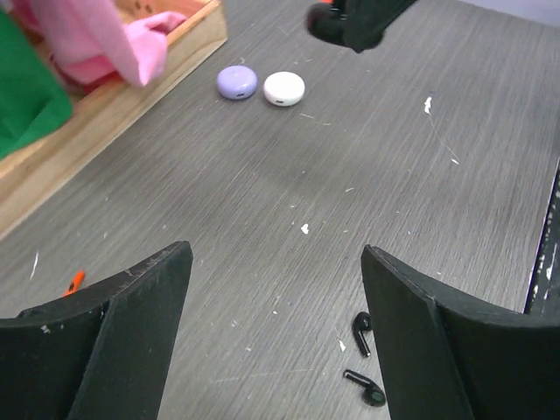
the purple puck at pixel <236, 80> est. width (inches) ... 1.8
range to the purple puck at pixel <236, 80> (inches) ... 16.0
